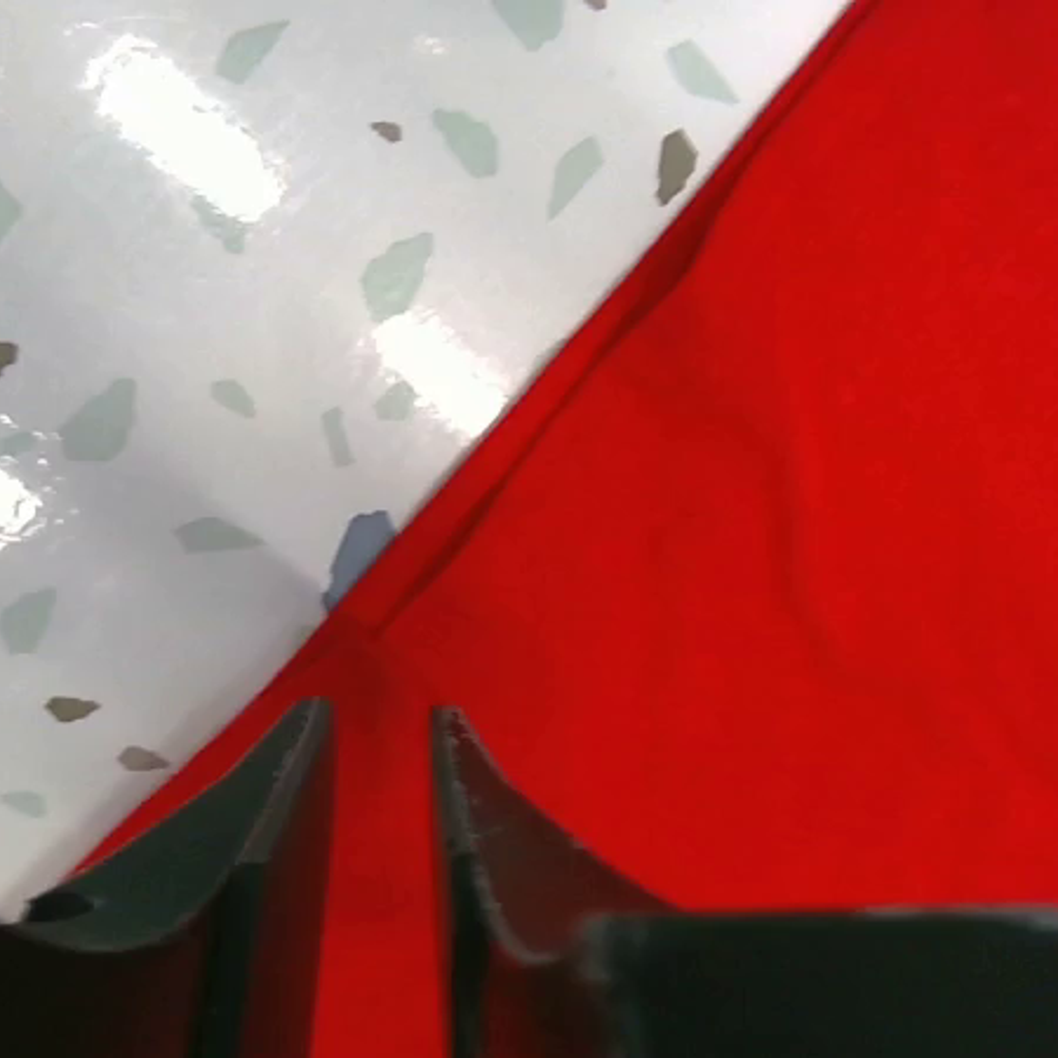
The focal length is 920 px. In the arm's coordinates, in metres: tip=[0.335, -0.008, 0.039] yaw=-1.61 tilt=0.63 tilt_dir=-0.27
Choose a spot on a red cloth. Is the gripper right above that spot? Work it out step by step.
Red cloth: at (786, 593)
Where the gripper would land: (359, 668)
Gap right in the image ≈ 0.088 m
Gap up in the image ≈ 0.010 m
Image right, in the arm's axes = (cos(yaw), sin(yaw)) = (cos(-1.61), sin(-1.61)) = (-0.039, -0.999)
Image up, in the arm's axes = (-sin(yaw), cos(yaw)) = (0.999, -0.039)
Move = gap right × image right + gap up × image up = 0.088 × (-0.039, -0.999) + 0.010 × (0.999, -0.039) = (0.007, -0.088) m
Goal = tip + move = (0.335, -0.008) + (0.007, -0.088) = (0.342, -0.096) m
Distance to move = √(0.007² + (-0.088)²) = 0.088 m
Lined up (within 0.02 m)? 0.088 ≥ 0.02, so no
